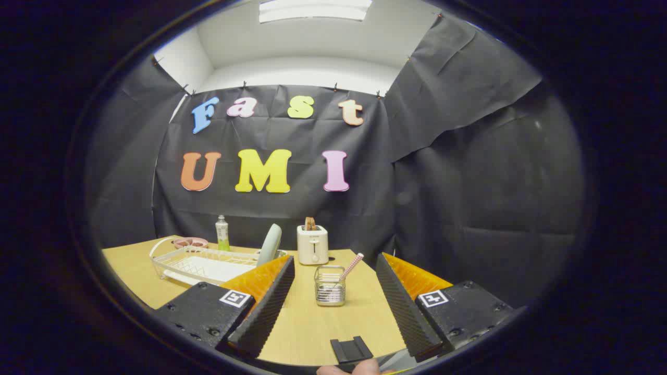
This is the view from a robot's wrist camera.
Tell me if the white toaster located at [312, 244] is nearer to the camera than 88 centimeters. yes
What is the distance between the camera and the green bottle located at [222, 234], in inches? 24 inches
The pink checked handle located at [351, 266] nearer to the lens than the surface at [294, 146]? yes
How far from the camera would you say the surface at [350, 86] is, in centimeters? 123 centimeters
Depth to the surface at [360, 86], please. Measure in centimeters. 126 centimeters
